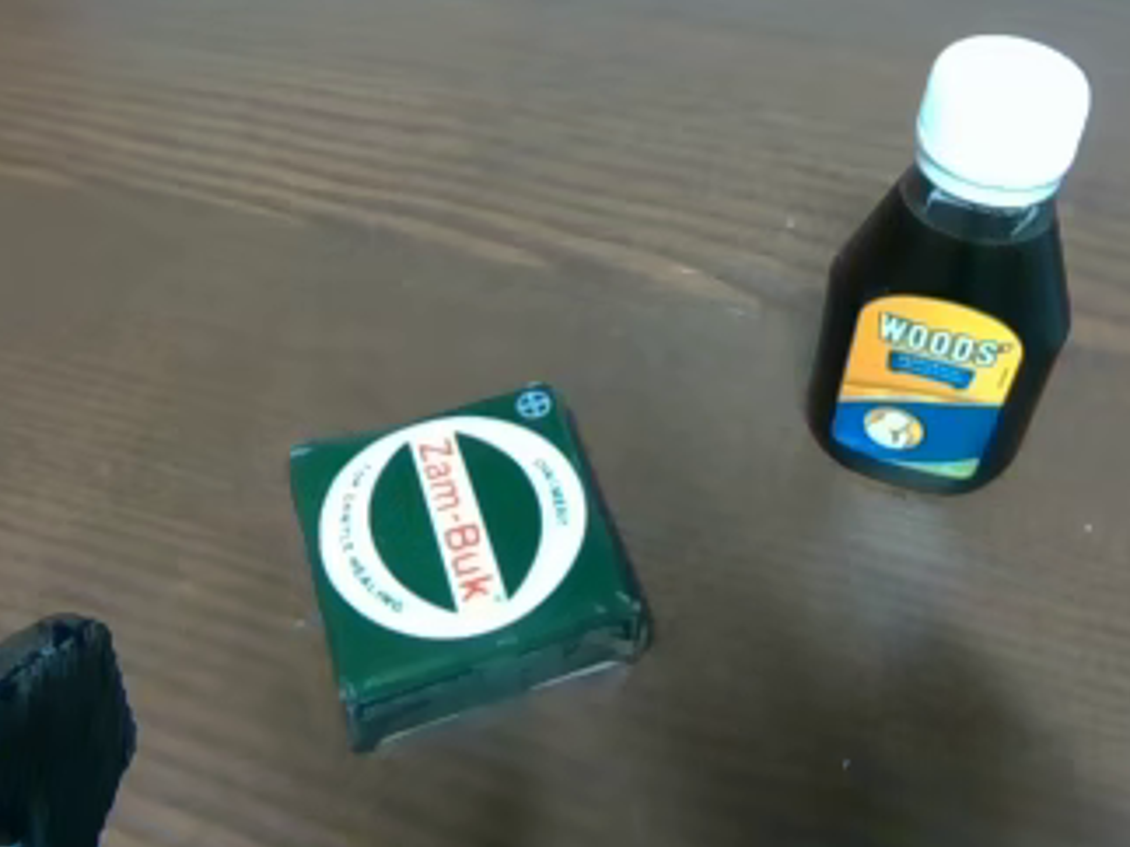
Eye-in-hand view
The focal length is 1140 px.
Suppose the picture is rotated 270 degrees clockwise. Is the white cap seen at <1012, 96> then in the bottom or top half? -> Top.
With pixel x increasing to the right, is the dark bottle seen at <949, 288>'s x-coordinate minus the image centre's x positive or negative? -> Positive.
